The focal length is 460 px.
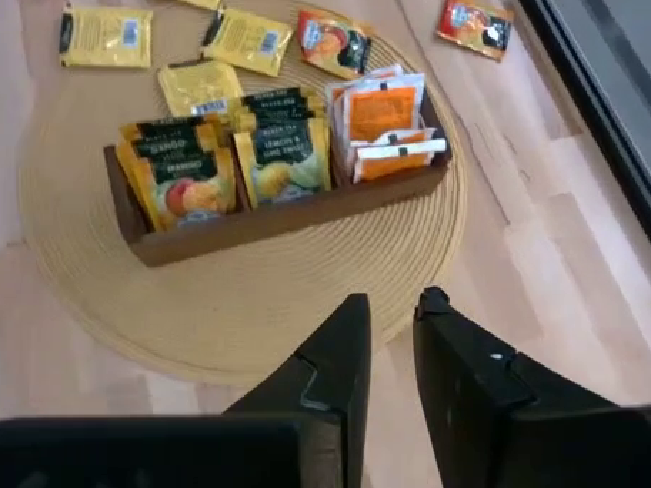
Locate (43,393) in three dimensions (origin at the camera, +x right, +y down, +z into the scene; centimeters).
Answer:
(-19.4, 10.3, 33.3)

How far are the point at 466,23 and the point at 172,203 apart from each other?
0.349 metres

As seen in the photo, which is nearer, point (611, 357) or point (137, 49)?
point (611, 357)

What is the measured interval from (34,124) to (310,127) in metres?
0.235

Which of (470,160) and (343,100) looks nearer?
(343,100)

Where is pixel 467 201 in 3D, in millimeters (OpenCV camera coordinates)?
(128, -38, 409)

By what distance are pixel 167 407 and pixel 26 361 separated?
0.104m

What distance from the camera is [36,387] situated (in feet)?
1.097

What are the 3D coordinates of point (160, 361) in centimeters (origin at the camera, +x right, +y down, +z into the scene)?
(-11.8, 8.5, 34.5)

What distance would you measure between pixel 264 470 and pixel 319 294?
13.12 inches

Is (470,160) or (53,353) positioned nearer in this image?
(53,353)

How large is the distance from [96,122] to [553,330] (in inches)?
16.58

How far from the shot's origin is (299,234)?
0.383 meters

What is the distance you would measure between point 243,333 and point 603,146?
1.246 feet

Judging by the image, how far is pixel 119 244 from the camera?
0.369 metres

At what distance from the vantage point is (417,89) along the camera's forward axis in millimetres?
352

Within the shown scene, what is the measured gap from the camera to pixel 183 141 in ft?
1.077

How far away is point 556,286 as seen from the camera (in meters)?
0.391

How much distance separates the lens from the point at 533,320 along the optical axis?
37.9 cm

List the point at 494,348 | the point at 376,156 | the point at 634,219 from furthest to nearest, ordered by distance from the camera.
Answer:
the point at 634,219 > the point at 376,156 > the point at 494,348

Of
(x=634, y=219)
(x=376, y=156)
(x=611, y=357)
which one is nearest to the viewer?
(x=376, y=156)

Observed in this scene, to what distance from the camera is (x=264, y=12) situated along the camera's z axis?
1.490 feet

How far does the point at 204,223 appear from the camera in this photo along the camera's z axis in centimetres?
33.1
